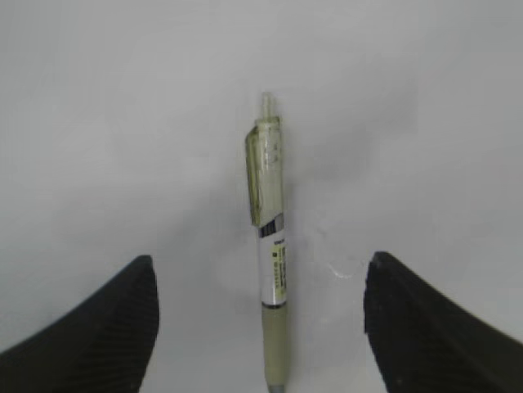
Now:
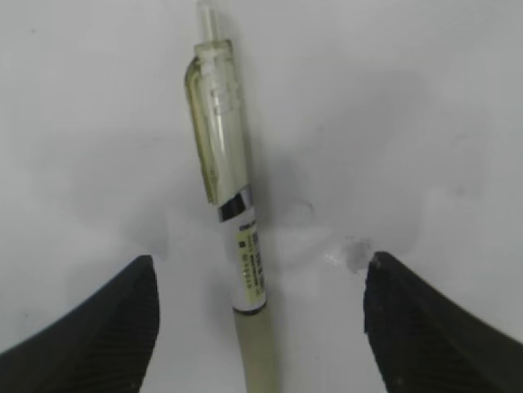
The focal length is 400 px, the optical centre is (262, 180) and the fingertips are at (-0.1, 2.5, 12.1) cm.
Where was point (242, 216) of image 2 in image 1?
[276, 234]
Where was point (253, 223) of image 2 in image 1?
[283, 241]
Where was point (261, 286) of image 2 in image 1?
[285, 287]
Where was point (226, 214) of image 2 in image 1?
[265, 233]
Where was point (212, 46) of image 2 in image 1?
[267, 120]
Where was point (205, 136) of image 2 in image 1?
[255, 177]
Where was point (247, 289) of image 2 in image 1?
[275, 288]
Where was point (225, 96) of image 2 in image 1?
[273, 152]
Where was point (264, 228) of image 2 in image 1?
[290, 248]
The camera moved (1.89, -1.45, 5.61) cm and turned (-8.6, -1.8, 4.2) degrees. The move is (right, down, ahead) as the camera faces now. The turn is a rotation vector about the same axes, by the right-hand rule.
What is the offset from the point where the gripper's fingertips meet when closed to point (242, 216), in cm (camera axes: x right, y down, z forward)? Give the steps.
In image 1: (276, 234)
Lens distortion: small
Corrected for the turn = (276, 234) rotated by (8.6, 1.8, -4.2) degrees = (290, 172)
Parallax in x = 290 - 242 = 48 px
Pixels from centre = 290 - 262 = 28 px
Depth = (focal length * move right - pixels from centre * move ahead) / parallax = (400 * 1.89 - 28 * 5.61) / 48 = (756 - 157.08) / 48 = 598.92 / 48 = 12.5 cm
Right of the camera = (x - centre x) * depth / focal length = (242 - 262) * 12.5 / 400 = -0.6 cm
Down from the camera = (y - centre y) * depth / focal length = (216 - 180) * 12.5 / 400 = 1.1 cm
Offset = (right, down, depth) - fingertips = (-0.6, 1.1, 12.5) - (-0.1, 2.5, 12.1) = (-0.5, -1.4, 0.4) cm
If I closed now, would that point be between the fingertips? maybe
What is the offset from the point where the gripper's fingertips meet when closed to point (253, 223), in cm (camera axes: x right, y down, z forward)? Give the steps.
In image 1: (283, 241)
Lens distortion: small
Corrected for the turn = (283, 241) rotated by (8.6, 1.8, -4.2) degrees = (298, 178)
Parallax in x = 298 - 253 = 45 px
Pixels from centre = 298 - 262 = 36 px
Depth = (focal length * move right - pixels from centre * move ahead) / parallax = (400 * 1.89 - 36 * 5.61) / 45 = (756 - 201.96) / 45 = 554.04 / 45 = 12.3 cm
Right of the camera = (x - centre x) * depth / focal length = (253 - 262) * 12.3 / 400 = -0.3 cm
Down from the camera = (y - centre y) * depth / focal length = (223 - 180) * 12.3 / 400 = 1.3 cm
Offset = (right, down, depth) - fingertips = (-0.3, 1.3, 12.3) - (-0.1, 2.5, 12.1) = (-0.2, -1.2, 0.2) cm
If I closed now, would that point be between the fingertips? maybe
